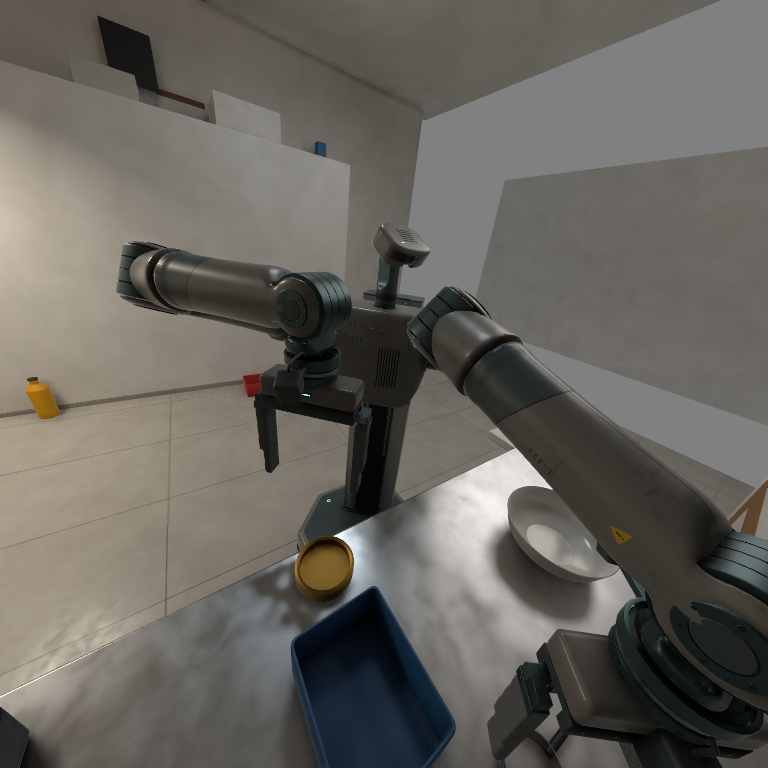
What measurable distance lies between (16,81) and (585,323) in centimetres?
662.8

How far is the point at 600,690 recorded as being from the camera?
0.195 m

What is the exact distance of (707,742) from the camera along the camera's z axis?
0.570ft

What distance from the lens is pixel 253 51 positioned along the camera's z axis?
2408 millimetres

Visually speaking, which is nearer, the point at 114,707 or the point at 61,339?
the point at 114,707

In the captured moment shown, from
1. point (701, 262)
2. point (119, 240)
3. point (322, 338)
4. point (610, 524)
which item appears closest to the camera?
point (610, 524)

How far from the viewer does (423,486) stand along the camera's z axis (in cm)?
192.9

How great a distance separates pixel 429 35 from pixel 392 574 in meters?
3.571

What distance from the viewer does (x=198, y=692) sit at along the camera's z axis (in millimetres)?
376

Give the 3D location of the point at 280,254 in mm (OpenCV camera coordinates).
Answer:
(-975, -1220, 2614)

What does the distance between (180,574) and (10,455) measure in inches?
62.20

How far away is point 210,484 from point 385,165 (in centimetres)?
386.0

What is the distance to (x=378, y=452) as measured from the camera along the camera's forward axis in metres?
1.196

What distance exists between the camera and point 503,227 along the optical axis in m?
5.933

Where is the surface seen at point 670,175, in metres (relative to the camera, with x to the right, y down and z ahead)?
(3.979, -2.896, 3.854)

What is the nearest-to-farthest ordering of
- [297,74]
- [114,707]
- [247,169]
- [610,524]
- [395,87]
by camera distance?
[610,524], [114,707], [247,169], [297,74], [395,87]

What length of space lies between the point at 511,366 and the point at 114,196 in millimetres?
2871

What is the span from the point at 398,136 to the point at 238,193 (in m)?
2.246

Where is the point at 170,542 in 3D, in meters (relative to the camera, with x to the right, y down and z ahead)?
(-1.077, 0.799, 1.399)

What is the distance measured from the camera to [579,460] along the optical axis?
0.677 ft

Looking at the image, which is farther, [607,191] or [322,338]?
[607,191]

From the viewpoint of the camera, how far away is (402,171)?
11.616 feet

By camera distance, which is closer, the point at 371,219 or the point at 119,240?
the point at 119,240
